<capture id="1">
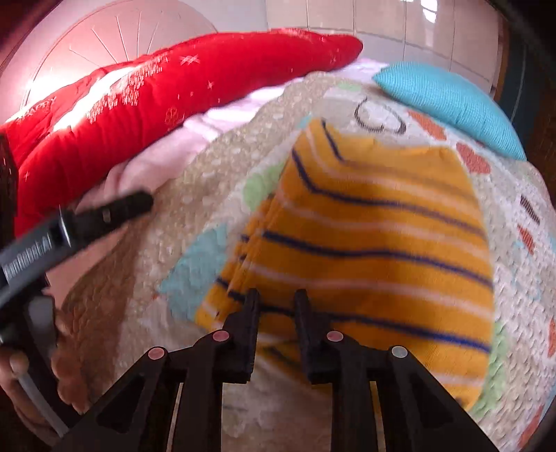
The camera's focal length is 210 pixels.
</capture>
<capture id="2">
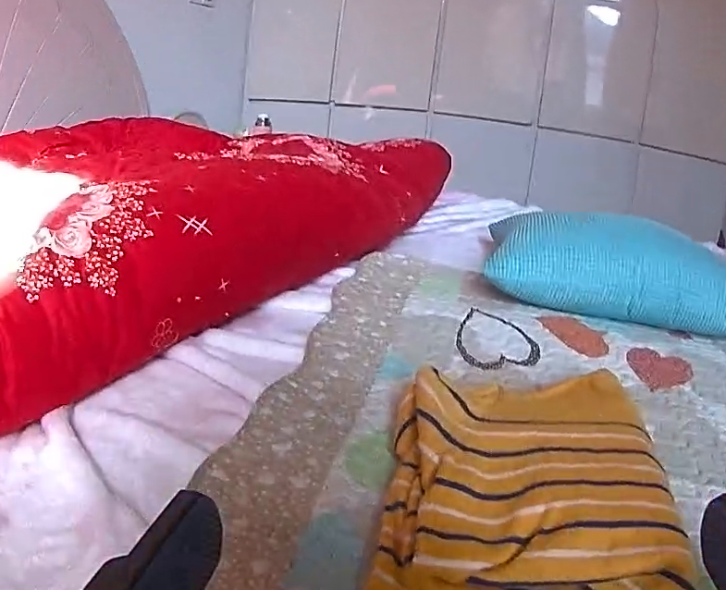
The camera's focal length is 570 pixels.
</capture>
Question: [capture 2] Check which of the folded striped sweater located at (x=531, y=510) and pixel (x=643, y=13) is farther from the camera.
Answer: pixel (x=643, y=13)

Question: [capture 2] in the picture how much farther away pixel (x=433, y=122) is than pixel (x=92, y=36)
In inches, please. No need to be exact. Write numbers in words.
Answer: thirty-four inches

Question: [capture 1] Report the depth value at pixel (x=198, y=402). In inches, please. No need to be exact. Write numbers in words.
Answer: two inches

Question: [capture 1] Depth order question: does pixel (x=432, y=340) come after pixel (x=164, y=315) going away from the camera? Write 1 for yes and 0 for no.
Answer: 0

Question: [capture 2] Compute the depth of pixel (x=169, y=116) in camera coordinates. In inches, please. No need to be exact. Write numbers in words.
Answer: seventy-seven inches

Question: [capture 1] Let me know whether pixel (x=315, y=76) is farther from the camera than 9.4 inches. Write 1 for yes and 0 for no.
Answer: 1

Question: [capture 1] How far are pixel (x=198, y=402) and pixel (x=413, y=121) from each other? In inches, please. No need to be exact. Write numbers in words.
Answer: nineteen inches

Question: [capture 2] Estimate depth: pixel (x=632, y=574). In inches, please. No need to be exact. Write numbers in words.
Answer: eleven inches

